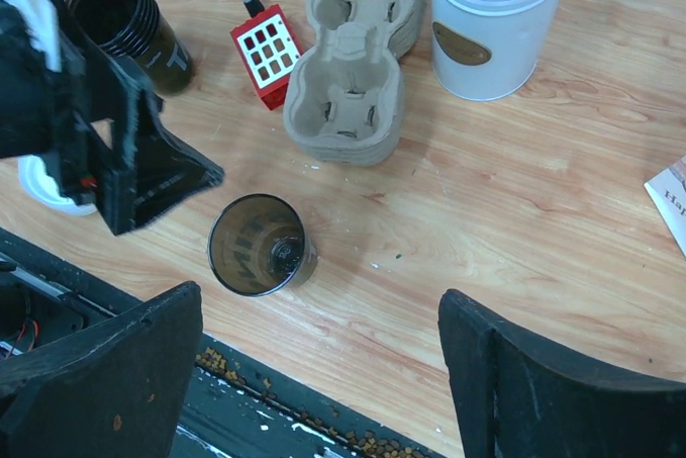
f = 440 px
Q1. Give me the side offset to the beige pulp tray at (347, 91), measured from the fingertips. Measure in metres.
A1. 0.016 metres to the right

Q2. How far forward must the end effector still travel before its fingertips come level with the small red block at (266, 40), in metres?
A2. around 0.390 metres

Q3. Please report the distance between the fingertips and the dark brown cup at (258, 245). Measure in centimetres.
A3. around 30.6 centimetres

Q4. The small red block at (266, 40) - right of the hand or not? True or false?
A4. false

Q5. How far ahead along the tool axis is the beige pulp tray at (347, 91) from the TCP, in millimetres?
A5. around 310 millimetres

